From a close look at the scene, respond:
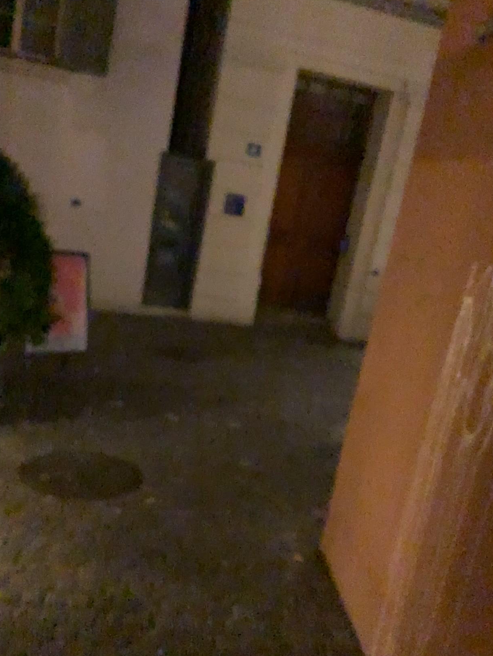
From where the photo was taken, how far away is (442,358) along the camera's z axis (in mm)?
2399

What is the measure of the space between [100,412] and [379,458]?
8.87 feet

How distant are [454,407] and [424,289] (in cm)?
63

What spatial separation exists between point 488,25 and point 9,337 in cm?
336

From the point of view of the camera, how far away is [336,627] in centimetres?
286

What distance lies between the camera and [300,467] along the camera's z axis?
469cm

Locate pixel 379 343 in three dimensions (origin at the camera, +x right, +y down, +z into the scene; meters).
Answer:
(0.62, 0.07, 3.06)

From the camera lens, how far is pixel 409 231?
9.72 feet

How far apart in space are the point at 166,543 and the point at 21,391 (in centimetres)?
202

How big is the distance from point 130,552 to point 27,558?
49 cm

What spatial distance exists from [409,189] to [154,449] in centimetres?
255

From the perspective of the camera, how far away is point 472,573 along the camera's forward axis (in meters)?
1.96

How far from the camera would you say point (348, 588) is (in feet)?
9.79

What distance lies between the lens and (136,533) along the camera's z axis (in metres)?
3.37

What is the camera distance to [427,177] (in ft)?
9.23

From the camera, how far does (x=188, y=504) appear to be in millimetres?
3819

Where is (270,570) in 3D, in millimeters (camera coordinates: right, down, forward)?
(116, 1207, 3240)

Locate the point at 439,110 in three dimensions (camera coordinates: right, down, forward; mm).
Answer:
(821, -926, 2799)
